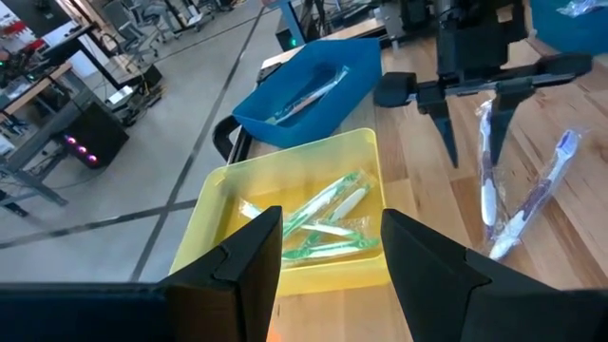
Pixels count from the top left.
Where's the yellow bin located at (x=279, y=179) relative to the claw, left or right?
A) left B) right
A) left
What left-right shift would put the TCP in line with the toothbrush located at (x=566, y=147)?
A) 27 cm right B) 27 cm left
A) 27 cm right
How far must the end effector move forward until its tips are level with the yellow bin located at (x=279, y=179)?
A) 34 cm B) 53 cm
A) 34 cm
Going 10 cm along the direction the fingers point: short of the toothbrush located at (x=566, y=147) still?
A) No B) Yes
B) Yes
